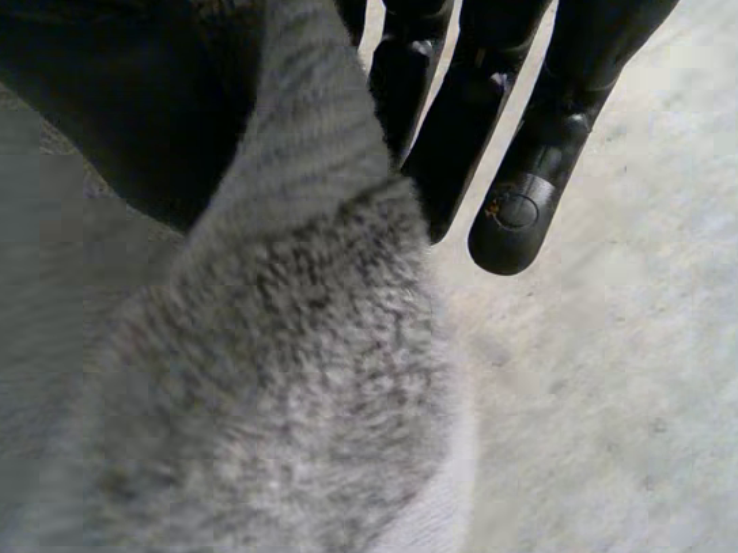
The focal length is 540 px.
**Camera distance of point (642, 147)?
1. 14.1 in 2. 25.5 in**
2

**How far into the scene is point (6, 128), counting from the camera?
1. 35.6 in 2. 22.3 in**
2

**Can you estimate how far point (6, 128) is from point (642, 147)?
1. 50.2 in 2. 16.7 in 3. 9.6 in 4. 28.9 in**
4

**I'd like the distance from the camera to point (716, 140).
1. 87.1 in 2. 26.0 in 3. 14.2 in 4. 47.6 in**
2

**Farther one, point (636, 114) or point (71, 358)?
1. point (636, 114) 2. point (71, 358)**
1

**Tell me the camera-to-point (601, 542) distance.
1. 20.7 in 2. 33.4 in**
1

